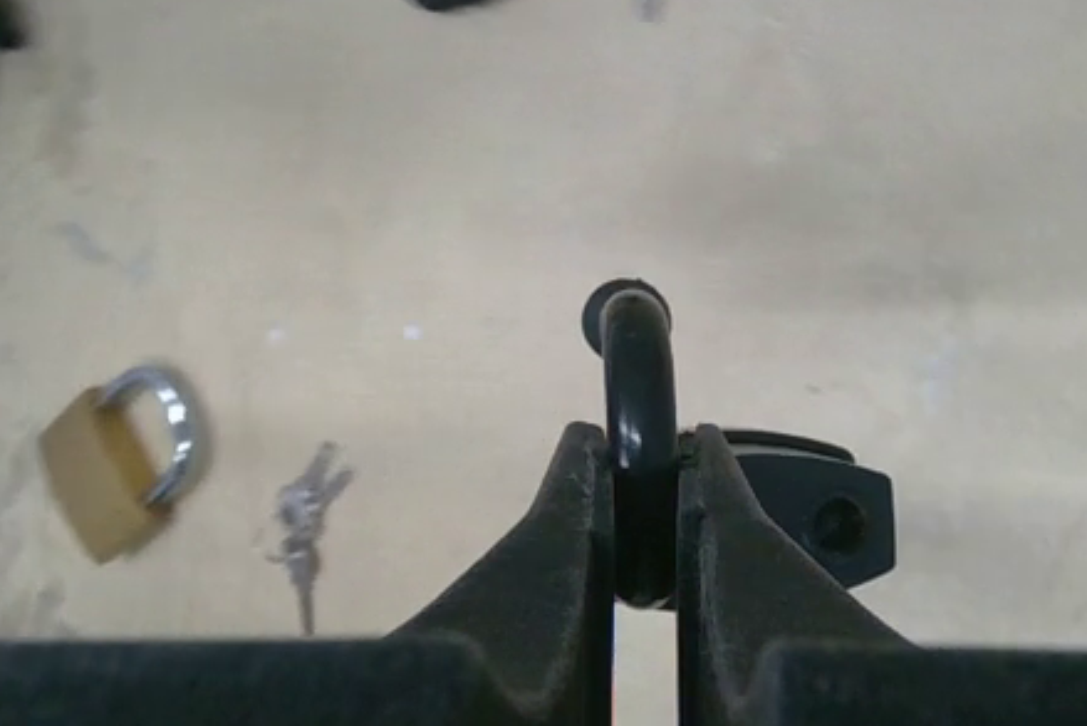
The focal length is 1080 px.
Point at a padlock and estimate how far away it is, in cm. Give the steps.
Location: (112, 491)
Opposite edges: (96, 389), (160, 525)
Size in pixels = sqrt((160 - 96)^2 + (525 - 389)^2) = 150 px
Physical size: about 6.6 cm
Distance from the camera = focal length * physical size / size in pixels = 1080 * 6.6 / 150 = 47.5 cm
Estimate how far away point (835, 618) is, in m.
0.083
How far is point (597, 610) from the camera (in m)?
0.085
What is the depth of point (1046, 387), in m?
0.278
